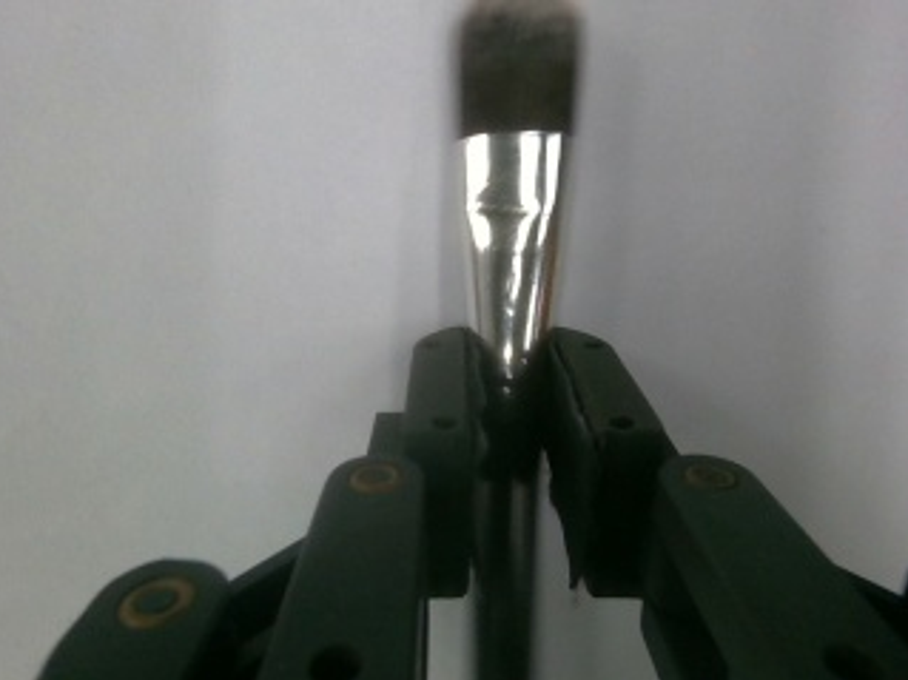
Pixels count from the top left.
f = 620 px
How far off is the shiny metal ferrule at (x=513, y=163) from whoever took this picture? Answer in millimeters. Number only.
86
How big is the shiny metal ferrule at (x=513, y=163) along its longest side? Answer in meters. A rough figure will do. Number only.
0.03
